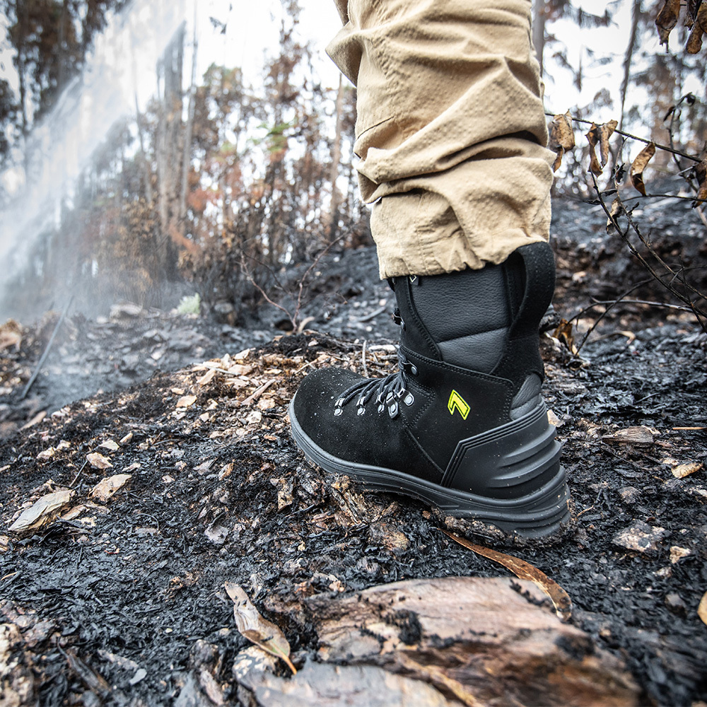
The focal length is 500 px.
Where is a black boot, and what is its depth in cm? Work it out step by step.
Pixel: (451, 400)
Edge pixels: (392, 489), (551, 252)
Span in the image = √((551 - 392)² + (489 - 252)²) = 285 px
Real span ≈ 29.1 cm
Distance from the camera = focal length × real span / span in the image = 500 × 29.1 / 285 = 51.1 cm
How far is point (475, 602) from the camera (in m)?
0.415
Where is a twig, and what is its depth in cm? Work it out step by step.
Pixel: (635, 138)
Edge pixels: (545, 113), (699, 160)
Span in the image = √((699 - 545)² + (160 - 113)²) = 161 px
Real span ≈ 21.7 cm
Distance from the camera = focal length × real span / span in the image = 500 × 21.7 / 161 = 67.4 cm
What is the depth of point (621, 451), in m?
0.644
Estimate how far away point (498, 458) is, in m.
0.503
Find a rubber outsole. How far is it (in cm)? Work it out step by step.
Pixel: (454, 502)
Edge pixels: (298, 445), (565, 521)
Span in the image = √((565 - 298)² + (521 - 445)²) = 278 px
Real span ≈ 28.6 cm
Distance from the camera = focal length × real span / span in the image = 500 × 28.6 / 278 = 51.4 cm
